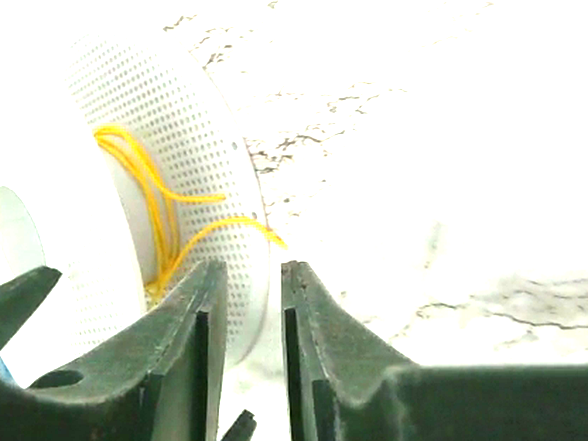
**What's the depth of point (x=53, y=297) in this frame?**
0.238 meters.

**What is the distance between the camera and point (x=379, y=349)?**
0.087 meters.

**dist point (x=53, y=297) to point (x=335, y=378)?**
0.198 meters.

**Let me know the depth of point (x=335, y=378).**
0.073 meters.

